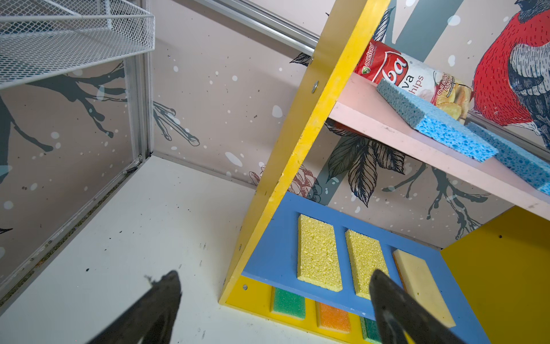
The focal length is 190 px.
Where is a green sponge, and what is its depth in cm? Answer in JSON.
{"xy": [287, 302], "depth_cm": 39.4}
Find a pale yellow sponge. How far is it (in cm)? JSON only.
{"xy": [318, 254], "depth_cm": 34.6}
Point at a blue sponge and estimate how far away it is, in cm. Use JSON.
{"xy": [428, 119], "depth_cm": 15.8}
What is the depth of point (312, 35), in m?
0.399
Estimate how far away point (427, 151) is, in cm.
14.9
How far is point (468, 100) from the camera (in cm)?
38.5
